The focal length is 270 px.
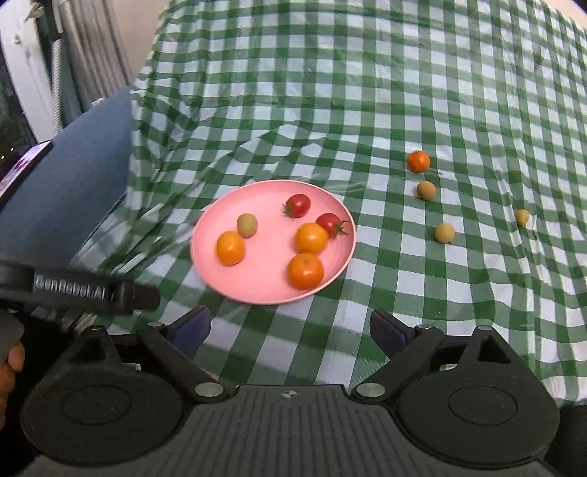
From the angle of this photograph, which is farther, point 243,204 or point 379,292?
point 243,204

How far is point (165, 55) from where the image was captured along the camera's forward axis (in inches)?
17.74

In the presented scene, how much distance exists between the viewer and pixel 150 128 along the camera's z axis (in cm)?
41.3

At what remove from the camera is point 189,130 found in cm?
49.5

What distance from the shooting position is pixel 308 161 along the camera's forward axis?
447 mm

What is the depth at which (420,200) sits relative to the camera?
1.232 ft

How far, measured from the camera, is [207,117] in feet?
1.665

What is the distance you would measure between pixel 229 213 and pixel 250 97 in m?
0.303

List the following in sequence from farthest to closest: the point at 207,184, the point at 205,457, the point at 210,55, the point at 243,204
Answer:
the point at 210,55
the point at 207,184
the point at 243,204
the point at 205,457

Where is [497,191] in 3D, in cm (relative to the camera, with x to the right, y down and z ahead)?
(35.8, -9.3, 36.9)

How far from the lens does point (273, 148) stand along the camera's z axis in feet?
1.563

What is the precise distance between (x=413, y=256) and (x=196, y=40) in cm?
60.9

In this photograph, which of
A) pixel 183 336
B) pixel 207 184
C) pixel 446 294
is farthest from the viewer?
pixel 207 184

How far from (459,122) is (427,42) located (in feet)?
0.635

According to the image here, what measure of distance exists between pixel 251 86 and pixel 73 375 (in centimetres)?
58.8

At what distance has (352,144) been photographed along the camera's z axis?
46.9cm

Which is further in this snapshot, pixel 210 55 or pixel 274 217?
pixel 210 55

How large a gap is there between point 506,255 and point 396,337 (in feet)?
1.046

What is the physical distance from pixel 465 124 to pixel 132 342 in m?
0.599

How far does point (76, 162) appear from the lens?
292mm

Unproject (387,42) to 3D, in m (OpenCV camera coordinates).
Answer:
(0.201, -0.424, 0.429)

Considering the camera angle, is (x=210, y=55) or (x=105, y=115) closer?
(x=105, y=115)

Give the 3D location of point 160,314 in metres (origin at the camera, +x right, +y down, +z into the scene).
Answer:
(-0.149, 0.079, 0.282)
